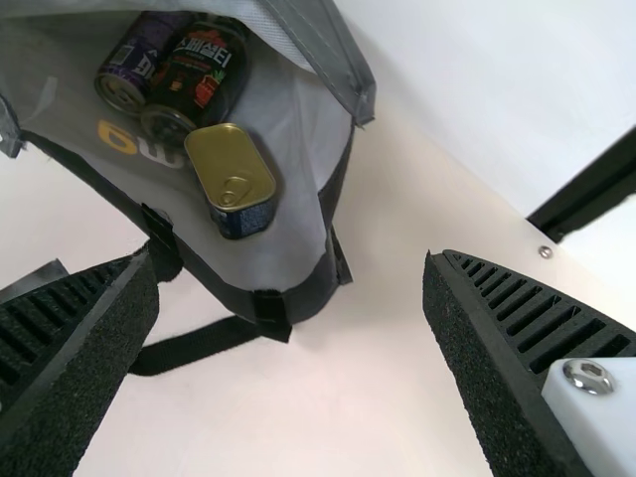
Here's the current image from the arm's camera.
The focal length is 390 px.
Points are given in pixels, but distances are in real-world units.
### What distance separates point 477,418 from point 186,350? A rough figure will do.
27 cm

### Locate a purple can with one point.
147,60

### Looking at this photo, what's the depth of point 590,178? A rough figure will do.
34 cm

